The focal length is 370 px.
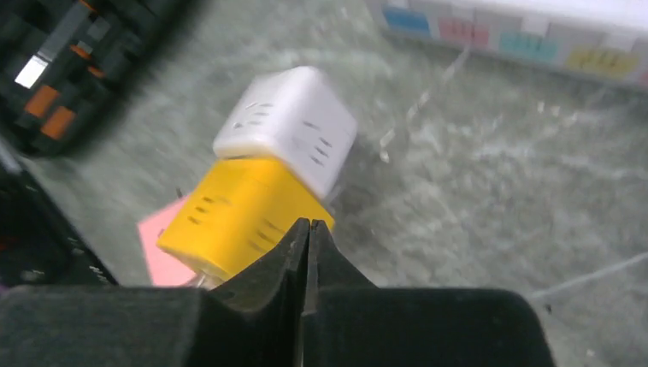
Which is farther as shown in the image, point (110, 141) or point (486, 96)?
point (110, 141)

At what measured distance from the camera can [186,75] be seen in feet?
1.135

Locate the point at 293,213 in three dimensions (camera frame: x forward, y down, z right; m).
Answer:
(0.190, 0.015, -0.015)

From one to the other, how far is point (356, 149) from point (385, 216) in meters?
0.059

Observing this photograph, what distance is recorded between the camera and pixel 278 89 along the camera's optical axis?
202 millimetres

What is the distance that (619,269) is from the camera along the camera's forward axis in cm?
26.0

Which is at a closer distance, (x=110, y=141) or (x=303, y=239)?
(x=303, y=239)

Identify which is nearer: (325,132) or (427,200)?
(325,132)

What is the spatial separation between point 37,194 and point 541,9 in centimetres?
46.3

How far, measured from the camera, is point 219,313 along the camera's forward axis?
0.127ft

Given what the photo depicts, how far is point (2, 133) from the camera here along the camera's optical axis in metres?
0.351

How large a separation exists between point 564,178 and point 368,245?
153mm

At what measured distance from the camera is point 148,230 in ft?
0.909

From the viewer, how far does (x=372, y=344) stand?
30mm

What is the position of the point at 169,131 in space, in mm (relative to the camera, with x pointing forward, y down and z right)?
(347, -49, -145)

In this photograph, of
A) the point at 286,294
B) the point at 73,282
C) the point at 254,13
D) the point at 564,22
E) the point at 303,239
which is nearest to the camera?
the point at 286,294

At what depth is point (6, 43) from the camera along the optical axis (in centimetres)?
36.9

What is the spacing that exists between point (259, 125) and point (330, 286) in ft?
0.414

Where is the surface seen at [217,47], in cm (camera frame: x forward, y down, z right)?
(34.0, -12.5, -9.8)

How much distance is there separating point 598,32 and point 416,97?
0.126 metres

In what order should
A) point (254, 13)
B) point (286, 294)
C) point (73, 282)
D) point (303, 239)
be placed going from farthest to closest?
point (73, 282)
point (254, 13)
point (303, 239)
point (286, 294)

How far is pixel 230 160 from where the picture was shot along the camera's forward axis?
0.203m

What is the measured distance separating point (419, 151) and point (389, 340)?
27.6 centimetres
